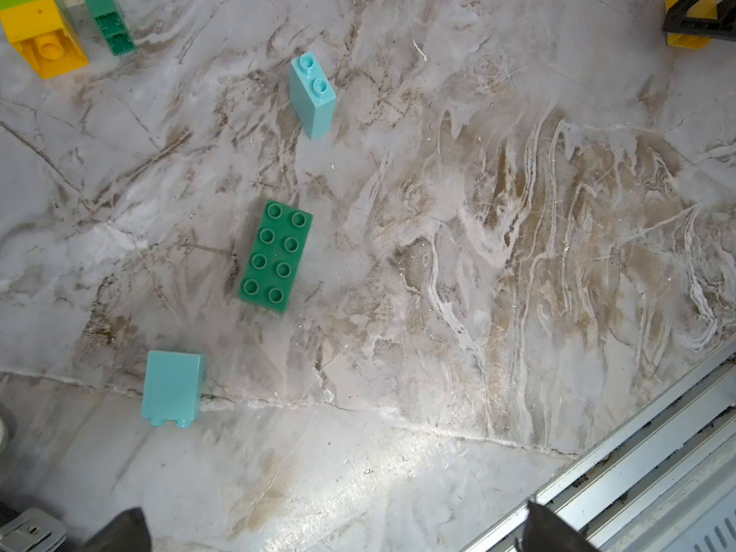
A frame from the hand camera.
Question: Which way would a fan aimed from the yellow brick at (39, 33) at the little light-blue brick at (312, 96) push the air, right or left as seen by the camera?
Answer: Right.

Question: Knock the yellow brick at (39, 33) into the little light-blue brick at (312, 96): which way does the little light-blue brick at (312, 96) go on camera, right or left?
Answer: Right.

